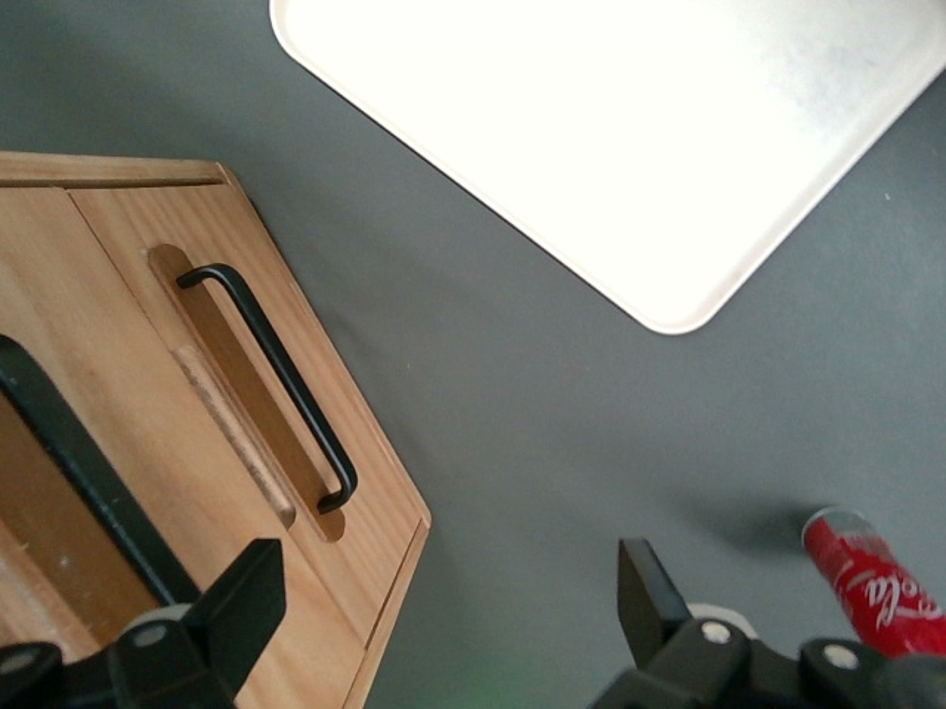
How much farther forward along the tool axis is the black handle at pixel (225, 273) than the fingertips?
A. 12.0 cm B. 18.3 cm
B
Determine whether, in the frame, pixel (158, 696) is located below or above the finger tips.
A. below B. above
A
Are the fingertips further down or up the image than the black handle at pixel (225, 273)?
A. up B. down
B
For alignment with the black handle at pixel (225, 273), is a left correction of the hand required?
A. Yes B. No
A
